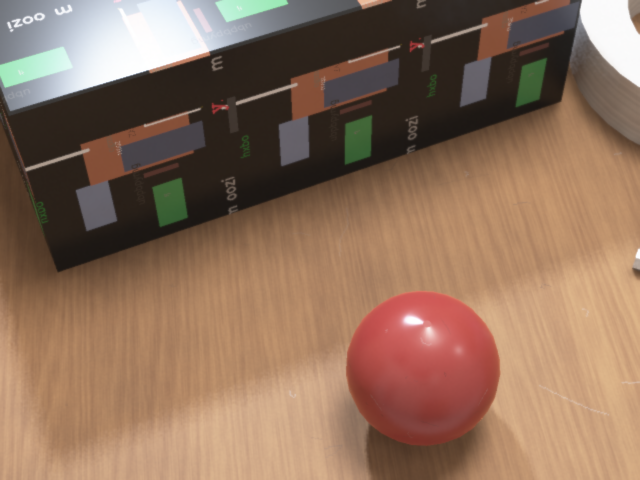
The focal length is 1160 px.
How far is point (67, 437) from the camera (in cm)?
33.6
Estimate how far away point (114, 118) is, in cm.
33.4
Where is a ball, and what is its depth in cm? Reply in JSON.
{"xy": [423, 368], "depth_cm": 30.2}
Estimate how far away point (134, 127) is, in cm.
34.0
